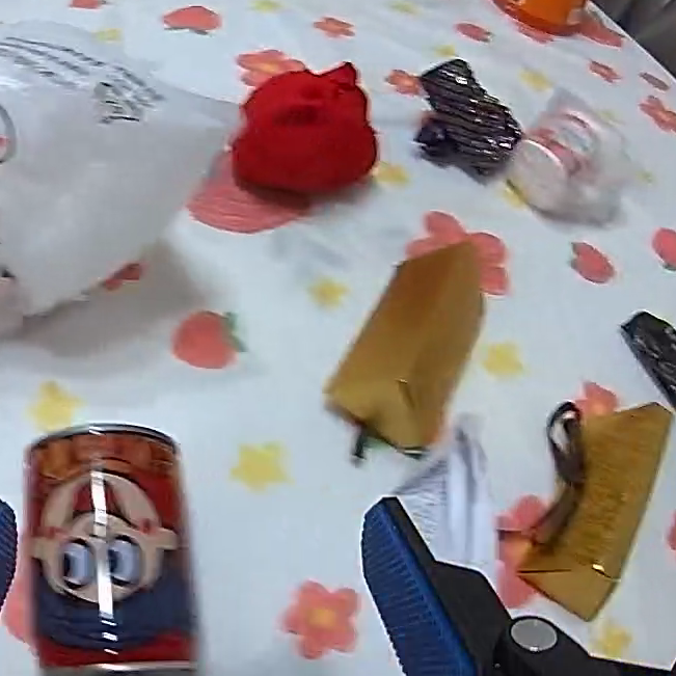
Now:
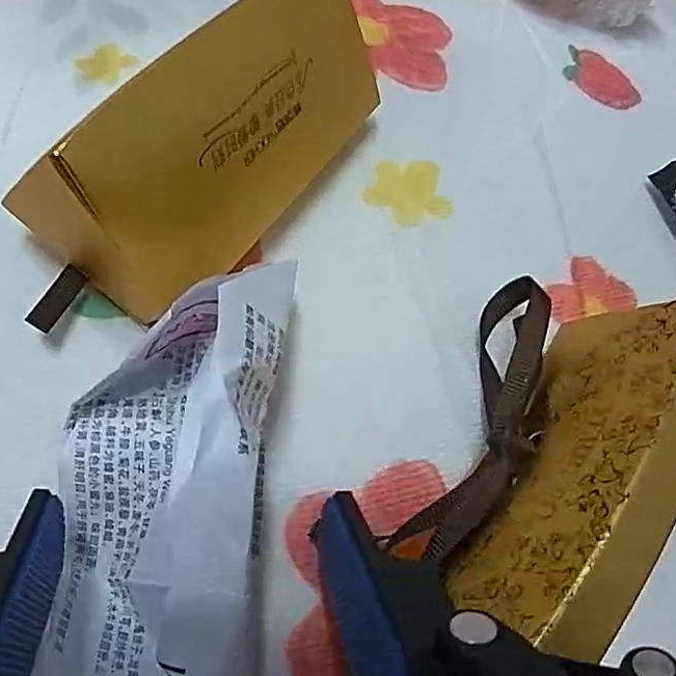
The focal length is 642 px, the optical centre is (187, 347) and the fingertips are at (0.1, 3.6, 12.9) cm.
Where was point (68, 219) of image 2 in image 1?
[365, 400]
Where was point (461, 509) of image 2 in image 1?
[555, 515]
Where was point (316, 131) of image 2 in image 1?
[462, 335]
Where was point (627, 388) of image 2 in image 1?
[619, 452]
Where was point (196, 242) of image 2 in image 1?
[430, 407]
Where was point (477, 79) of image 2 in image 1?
[524, 280]
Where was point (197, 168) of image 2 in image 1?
[433, 374]
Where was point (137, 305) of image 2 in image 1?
[403, 441]
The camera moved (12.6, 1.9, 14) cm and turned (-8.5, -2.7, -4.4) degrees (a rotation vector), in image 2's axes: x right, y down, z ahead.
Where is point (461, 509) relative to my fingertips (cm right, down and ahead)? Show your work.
Match in image 1: (555, 515)
Lens distortion: too large to triangulate
Depth ≈ 12.0 cm
Right of the camera ≈ 5.6 cm
Down from the camera ≈ 3.3 cm
From the fingertips = (right, down, depth) − fingertips = (5.6, 3.3, 12.0) − (0.1, 3.6, 12.9) = (5.5, -0.3, -0.9) cm
Would closing now pinch that exact spot? no
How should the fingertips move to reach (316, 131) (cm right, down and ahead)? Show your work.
Match in image 1: (462, 335)
Lens distortion: too large to triangulate
Depth ≈ 15.9 cm
Right of the camera ≈ 3.4 cm
Down from the camera ≈ -5.6 cm
From the fingertips = (right, down, depth) − fingertips = (3.4, -5.6, 15.9) − (0.1, 3.6, 12.9) = (3.3, -9.2, 3.0) cm
Would closing now pinch that exact spot? no
